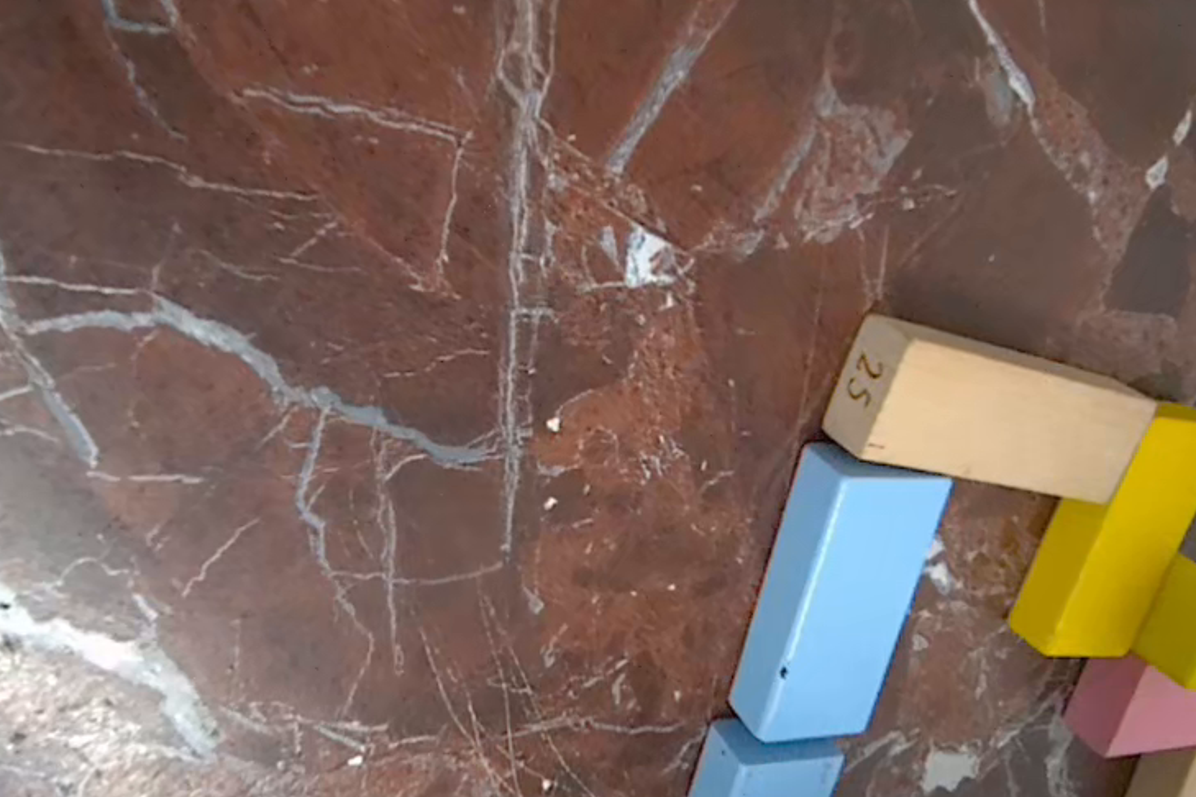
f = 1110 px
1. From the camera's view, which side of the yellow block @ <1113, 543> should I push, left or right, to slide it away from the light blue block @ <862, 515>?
left
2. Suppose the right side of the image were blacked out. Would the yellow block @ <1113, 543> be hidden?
yes
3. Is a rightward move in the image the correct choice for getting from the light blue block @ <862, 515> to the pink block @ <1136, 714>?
yes
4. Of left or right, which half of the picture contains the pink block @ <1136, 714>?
right
